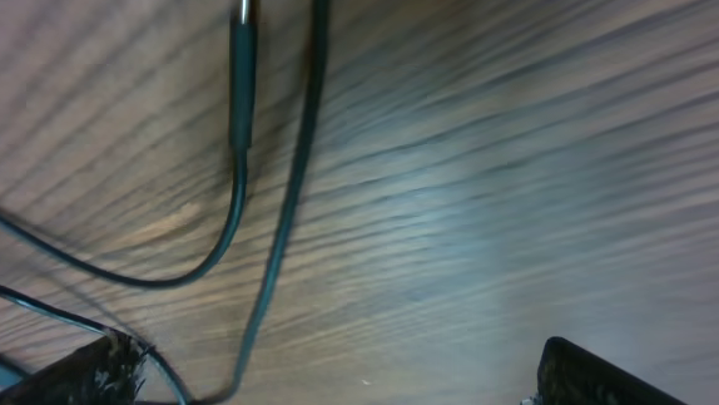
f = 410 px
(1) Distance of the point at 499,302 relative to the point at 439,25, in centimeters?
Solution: 11.7 cm
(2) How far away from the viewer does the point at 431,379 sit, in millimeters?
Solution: 218 mm
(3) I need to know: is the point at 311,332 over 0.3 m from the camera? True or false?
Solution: False
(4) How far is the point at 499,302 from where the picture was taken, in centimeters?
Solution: 17.2 cm
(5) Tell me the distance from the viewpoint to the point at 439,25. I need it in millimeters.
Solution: 103 mm
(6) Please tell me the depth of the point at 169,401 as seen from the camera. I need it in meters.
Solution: 0.266 m
